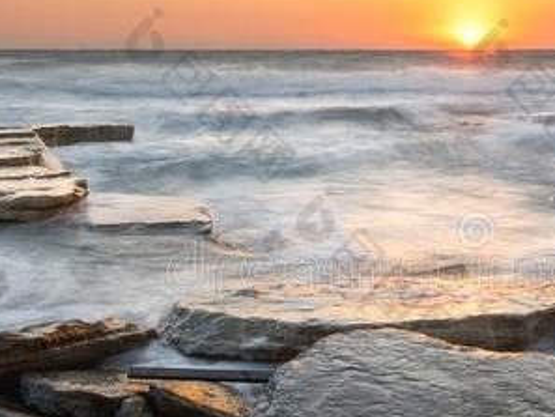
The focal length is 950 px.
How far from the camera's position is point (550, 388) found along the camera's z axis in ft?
7.02

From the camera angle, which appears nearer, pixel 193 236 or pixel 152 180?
pixel 193 236

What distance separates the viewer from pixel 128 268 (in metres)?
3.79

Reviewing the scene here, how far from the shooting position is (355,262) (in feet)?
13.6

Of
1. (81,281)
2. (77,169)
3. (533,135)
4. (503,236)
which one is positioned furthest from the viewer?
(533,135)

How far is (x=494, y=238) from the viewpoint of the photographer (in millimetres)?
4820

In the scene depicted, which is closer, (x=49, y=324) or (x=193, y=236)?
(x=49, y=324)

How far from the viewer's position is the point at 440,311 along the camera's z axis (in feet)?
9.23

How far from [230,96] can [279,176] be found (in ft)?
41.0

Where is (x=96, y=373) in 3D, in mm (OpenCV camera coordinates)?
(-487, 445, 2602)

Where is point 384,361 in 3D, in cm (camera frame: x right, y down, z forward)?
(26, 37, 228)

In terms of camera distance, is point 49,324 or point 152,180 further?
point 152,180

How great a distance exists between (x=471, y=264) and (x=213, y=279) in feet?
3.79

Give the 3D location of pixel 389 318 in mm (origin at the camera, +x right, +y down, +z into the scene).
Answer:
(327, 322, 2746)

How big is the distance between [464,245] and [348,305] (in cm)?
176

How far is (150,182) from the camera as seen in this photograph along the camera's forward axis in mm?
7400

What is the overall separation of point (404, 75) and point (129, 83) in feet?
36.3

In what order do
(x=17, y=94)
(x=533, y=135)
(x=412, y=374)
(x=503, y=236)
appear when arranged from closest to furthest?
(x=412, y=374)
(x=503, y=236)
(x=533, y=135)
(x=17, y=94)

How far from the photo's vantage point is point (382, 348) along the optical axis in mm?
2360

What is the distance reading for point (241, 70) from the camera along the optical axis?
32.5 metres

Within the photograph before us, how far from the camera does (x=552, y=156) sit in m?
8.98

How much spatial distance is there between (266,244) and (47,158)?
6.51 ft

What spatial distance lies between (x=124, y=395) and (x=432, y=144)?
26.7 ft
